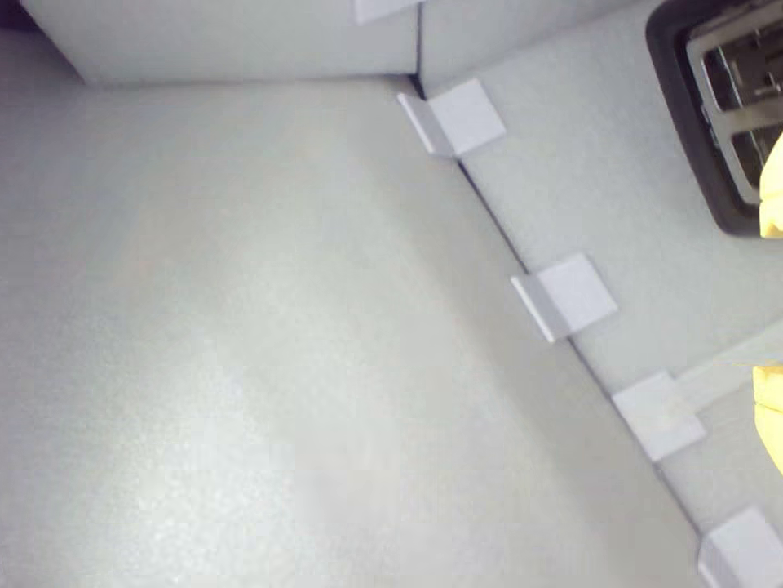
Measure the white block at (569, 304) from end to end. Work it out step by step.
Real span ≈ 7.0 cm
Opposite edges: (550, 267), (582, 329)
Span in pixels = √((582 - 550)² + (329 - 267)²) = 70 px
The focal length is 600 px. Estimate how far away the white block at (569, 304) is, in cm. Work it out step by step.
Depth = focal length × real span / span in pixels = 600 × 7.0 / 70 = 60.0 cm
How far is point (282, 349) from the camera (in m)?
0.41
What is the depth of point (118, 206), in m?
0.42
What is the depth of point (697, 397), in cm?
59.3
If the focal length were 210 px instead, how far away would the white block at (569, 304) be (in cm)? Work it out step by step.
Depth = focal length × real span / span in pixels = 210 × 7.0 / 70 = 21.0 cm
